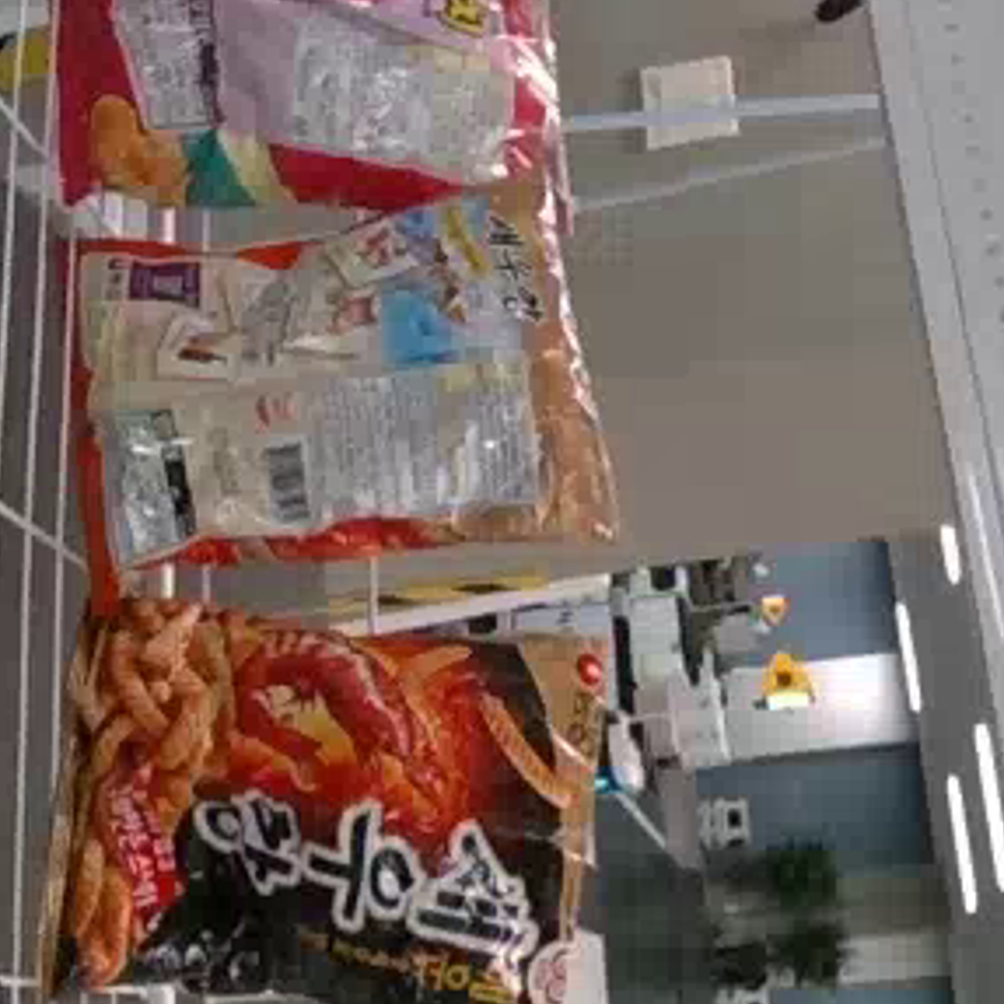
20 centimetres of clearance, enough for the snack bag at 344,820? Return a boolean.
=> True
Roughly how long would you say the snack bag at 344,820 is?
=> 19.0 centimetres
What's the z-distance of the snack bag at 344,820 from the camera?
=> 49.7 centimetres
